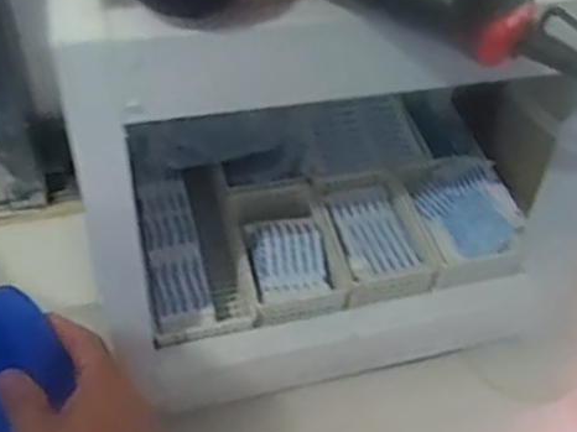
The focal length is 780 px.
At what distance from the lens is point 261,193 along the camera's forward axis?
0.688 metres

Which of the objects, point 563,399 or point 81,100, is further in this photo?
point 563,399

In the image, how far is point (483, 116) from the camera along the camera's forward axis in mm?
731

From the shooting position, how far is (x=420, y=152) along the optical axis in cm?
71.3

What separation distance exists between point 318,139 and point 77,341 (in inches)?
11.85

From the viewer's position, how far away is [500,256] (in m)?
0.636

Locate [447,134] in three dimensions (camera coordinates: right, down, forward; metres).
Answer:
(0.158, -0.081, 0.759)

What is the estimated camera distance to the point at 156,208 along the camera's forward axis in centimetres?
64.9

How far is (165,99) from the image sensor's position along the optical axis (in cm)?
38.8

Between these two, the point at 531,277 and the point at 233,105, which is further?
the point at 531,277

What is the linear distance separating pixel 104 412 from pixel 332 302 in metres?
0.202

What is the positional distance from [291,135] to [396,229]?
136 millimetres

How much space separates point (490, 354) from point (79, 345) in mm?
330

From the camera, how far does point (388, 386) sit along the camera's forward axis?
61.9 centimetres

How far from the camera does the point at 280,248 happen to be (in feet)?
2.063

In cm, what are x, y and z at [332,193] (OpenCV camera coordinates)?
(3.9, -2.0, 68.3)

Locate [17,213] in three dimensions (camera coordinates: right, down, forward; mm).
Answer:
(-260, -3, 776)

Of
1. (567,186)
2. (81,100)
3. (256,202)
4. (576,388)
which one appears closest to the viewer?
(81,100)

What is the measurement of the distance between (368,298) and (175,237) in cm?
16.1

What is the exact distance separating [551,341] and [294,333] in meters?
0.216

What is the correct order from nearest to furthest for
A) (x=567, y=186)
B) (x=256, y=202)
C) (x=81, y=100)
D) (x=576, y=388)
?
(x=81, y=100) → (x=567, y=186) → (x=576, y=388) → (x=256, y=202)

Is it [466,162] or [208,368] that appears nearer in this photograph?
[208,368]

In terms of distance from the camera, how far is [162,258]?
61.6cm
